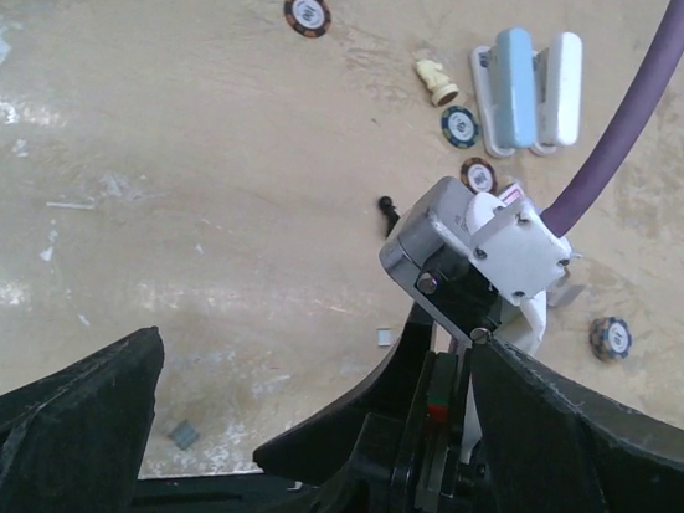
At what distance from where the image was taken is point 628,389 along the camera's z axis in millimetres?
517

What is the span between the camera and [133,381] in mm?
124

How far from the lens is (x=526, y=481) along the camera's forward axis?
0.331 feet

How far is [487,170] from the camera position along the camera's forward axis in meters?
0.48

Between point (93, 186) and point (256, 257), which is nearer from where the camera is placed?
point (93, 186)

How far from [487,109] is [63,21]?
0.34 metres

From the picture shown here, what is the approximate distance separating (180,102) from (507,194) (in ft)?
0.92

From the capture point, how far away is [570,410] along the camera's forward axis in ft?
0.28

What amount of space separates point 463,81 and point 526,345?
391mm

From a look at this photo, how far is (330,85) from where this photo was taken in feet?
1.38

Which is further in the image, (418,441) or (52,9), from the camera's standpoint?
(52,9)

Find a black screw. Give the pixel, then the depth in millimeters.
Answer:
[386,208], 415 millimeters

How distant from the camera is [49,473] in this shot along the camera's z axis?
88 millimetres

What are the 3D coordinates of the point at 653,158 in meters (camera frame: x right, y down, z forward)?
(0.354, -0.111, 0.599)

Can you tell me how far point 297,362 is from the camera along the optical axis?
1.216 ft

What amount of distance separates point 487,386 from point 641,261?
0.52 meters

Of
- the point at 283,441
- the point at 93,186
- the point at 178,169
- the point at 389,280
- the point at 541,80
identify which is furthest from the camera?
the point at 541,80

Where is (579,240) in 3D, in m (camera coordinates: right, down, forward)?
(0.232, -0.016, 0.519)
